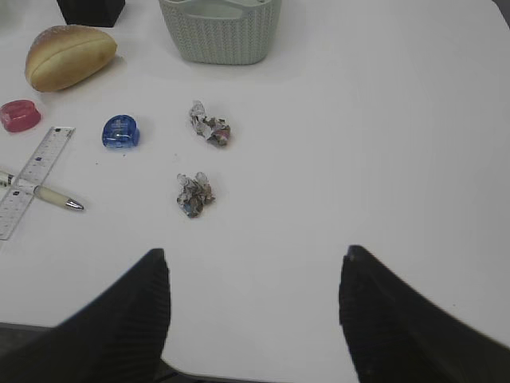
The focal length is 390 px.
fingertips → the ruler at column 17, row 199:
366 mm
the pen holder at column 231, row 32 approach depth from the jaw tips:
412 mm
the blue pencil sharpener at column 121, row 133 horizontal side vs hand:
left
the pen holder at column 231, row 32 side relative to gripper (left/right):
left
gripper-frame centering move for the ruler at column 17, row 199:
233 mm to the left; 113 mm down
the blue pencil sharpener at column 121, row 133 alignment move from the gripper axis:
140 mm to the left; 64 mm down
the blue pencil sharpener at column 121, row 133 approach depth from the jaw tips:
321 mm
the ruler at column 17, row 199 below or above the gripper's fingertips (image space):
above
